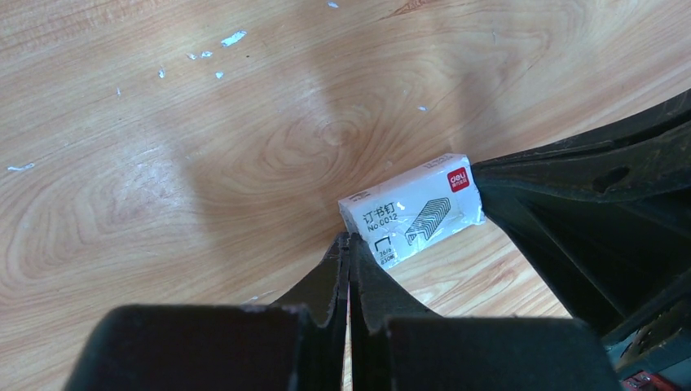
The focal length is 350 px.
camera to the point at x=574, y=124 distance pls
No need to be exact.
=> Around 18 cm.
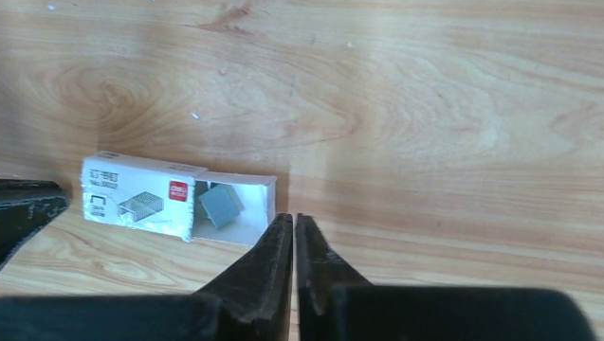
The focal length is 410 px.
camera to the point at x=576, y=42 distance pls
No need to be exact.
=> Around 16 cm.
